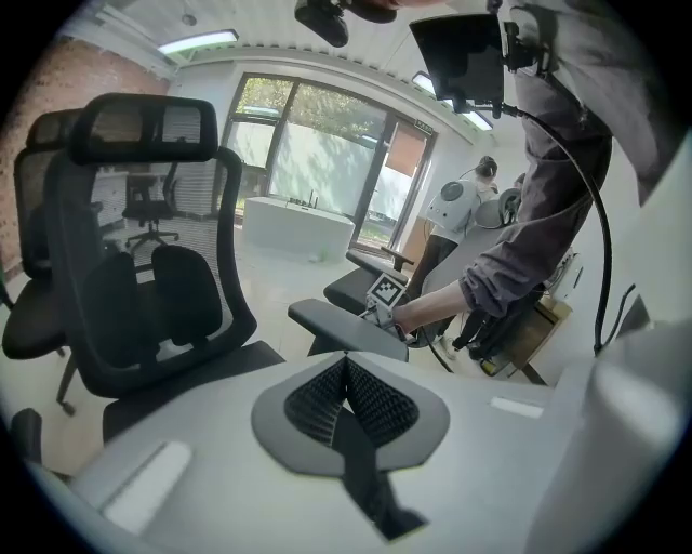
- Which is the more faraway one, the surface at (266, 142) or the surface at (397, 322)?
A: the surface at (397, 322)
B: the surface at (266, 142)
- B: the surface at (266, 142)
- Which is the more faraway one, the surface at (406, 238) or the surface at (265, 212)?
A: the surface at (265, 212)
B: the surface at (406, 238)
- B: the surface at (406, 238)
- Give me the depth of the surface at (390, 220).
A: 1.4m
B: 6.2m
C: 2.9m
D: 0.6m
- C: 2.9m
